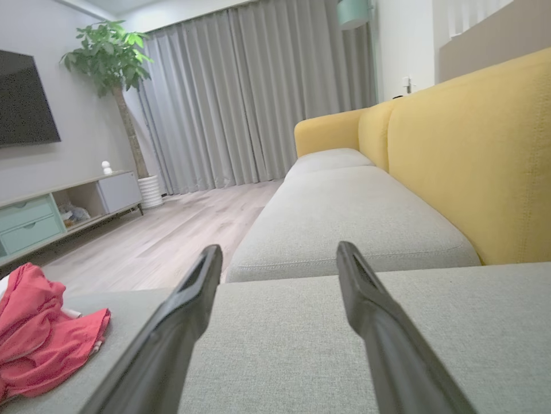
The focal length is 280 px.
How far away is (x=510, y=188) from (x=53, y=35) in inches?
144.28

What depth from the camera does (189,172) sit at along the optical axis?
4.018 meters

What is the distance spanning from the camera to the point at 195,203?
127.84 inches

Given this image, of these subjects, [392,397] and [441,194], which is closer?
[392,397]

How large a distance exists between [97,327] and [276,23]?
3.808m

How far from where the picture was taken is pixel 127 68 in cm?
307.6

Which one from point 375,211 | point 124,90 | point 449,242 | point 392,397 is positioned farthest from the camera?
point 124,90

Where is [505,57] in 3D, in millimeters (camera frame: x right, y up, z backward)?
(794, 515, -986)

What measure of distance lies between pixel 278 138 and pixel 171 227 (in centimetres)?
193.0

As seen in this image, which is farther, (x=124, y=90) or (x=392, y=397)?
(x=124, y=90)

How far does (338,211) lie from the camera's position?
79.5cm

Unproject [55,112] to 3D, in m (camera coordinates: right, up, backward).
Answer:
(-2.003, 0.855, -2.596)

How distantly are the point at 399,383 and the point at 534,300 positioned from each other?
15.18 inches

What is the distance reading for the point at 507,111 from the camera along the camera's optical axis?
51.0cm

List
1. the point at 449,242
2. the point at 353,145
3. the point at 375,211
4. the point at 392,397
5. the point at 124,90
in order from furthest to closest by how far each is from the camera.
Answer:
the point at 124,90, the point at 353,145, the point at 375,211, the point at 449,242, the point at 392,397

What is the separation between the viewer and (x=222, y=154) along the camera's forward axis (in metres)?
3.889

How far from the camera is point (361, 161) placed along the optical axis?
70.33 inches

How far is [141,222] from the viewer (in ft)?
9.106

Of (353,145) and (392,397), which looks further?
(353,145)

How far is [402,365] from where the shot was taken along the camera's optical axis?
61 mm

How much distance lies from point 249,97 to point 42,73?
2.087 metres

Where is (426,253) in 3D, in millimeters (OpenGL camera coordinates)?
(305, -95, -567)

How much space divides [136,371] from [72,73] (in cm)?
364.8
